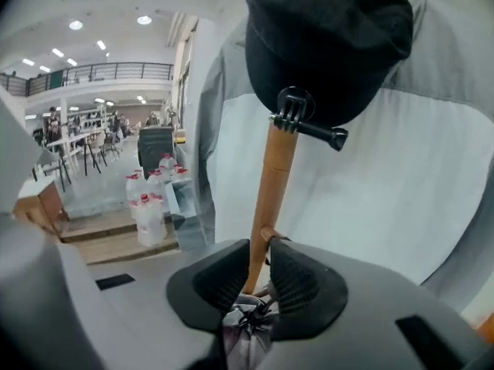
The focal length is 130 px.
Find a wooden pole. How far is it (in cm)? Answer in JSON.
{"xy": [280, 145], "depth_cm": 12.7}
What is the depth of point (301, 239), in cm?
17.6
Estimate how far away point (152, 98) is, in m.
4.313
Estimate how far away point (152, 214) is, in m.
1.011
